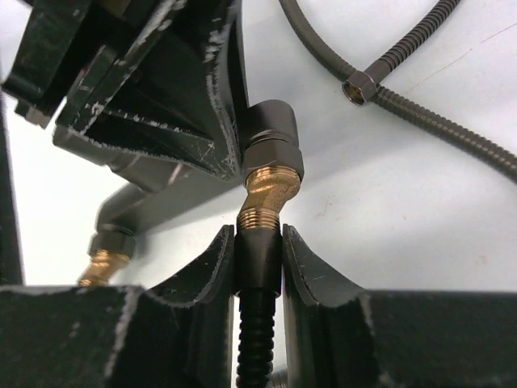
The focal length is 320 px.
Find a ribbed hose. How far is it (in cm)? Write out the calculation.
Pixel: (257, 302)
Edges: (239, 338), (272, 339)
Size in the image = √((272 − 239)² + (339 − 338)²) = 33 px
Physical size ≈ 1.3 cm
Distance from the camera = focal length × physical size ÷ size in the image = 320 × 1.3 ÷ 33 = 12.6 cm
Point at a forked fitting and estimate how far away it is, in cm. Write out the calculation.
Pixel: (111, 246)
Edges: (90, 255), (124, 267)
Size in the image = √((124 − 90)² + (267 − 255)²) = 36 px
Physical size ≈ 2.4 cm
Distance from the camera = focal length × physical size ÷ size in the image = 320 × 2.4 ÷ 36 = 21.3 cm
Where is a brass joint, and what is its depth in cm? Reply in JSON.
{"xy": [271, 186], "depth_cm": 14.7}
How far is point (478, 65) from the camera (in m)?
0.241
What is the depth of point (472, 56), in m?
0.244
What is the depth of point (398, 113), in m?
0.237
